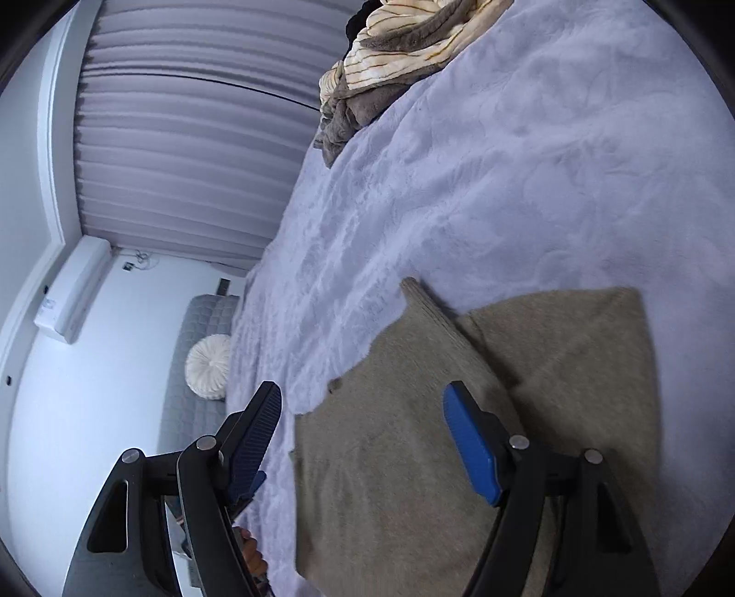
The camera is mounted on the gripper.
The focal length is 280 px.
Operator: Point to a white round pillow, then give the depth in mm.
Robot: column 209, row 363, 1327 mm
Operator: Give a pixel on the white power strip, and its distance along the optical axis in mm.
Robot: Not found
